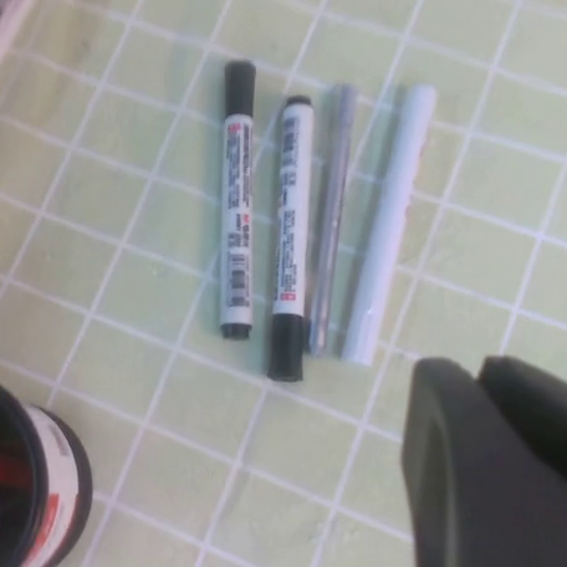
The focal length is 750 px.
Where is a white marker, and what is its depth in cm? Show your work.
Position in the image: (374, 286)
Edges: (355, 362), (423, 85)
Size in the image = √((423 - 355)² + (362 - 85)²) = 285 px
Real size ≈ 14.4 cm
Depth = focal length × real size / size in the image = 750 × 14.4 / 285 = 37.9 cm
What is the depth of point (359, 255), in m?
0.37
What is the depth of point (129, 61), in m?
0.41
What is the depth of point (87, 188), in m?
0.40
